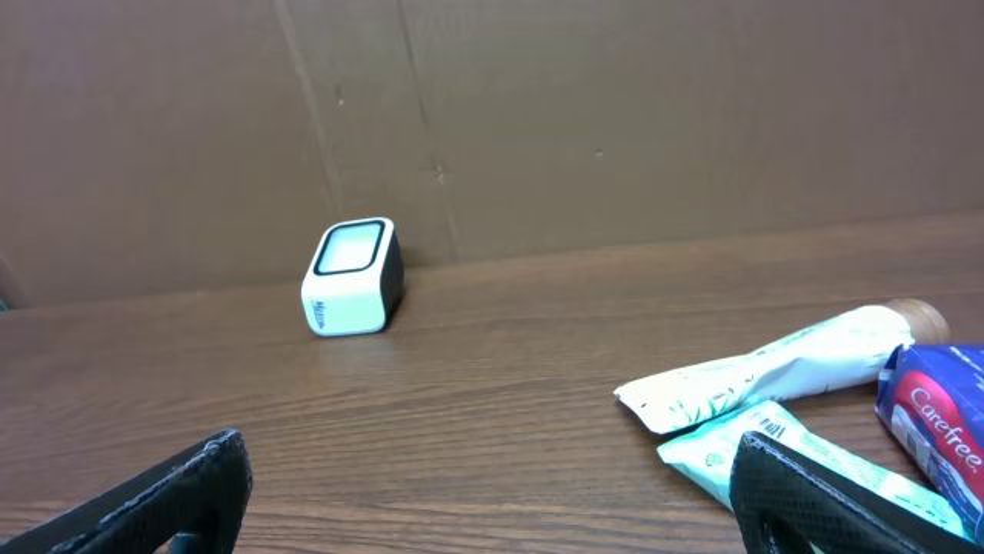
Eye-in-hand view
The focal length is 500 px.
- Estimate the straight-line distance from the gripper tips to the green packet at [698, 453].
- 237 mm
- How far to the left or right of where the gripper is pointing is the purple packet at [930, 379]?
- 230 mm to the right
- Is the gripper going to be short of the purple packet at [930, 379] even after moving 90 mm in the direction it points? Return a boolean.
- True
